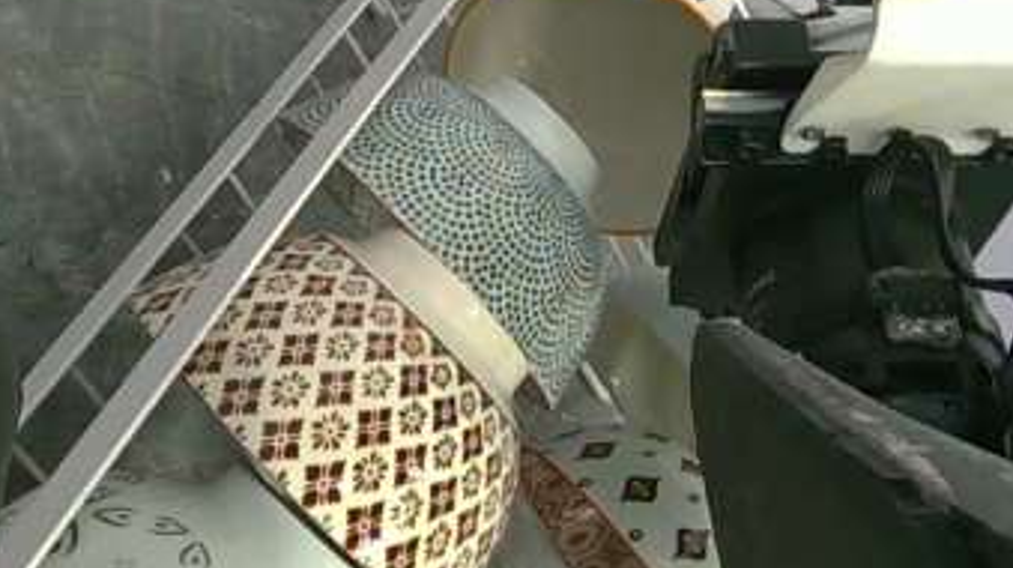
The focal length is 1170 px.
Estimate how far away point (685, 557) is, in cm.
35.1
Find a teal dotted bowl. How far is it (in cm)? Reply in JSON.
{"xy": [482, 180], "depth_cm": 29.6}
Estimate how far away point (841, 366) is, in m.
0.259
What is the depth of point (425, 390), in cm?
25.6
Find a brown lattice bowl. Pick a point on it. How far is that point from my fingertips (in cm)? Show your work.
Where the fingertips would meet: pixel (347, 343), depth ≈ 14.9 cm
Brown lattice bowl: pixel (348, 405), depth ≈ 24.7 cm
Forward = object depth - fingertip depth = 24.7 - 14.9 = 9.8 cm
Right of the fingertips ≈ -0.1 cm
Down from the fingertips ≈ 2.6 cm
Total distance = √(forward² + right² + down²) = √(9.8² + (-0.1)² + 2.6²) = 10.1 cm
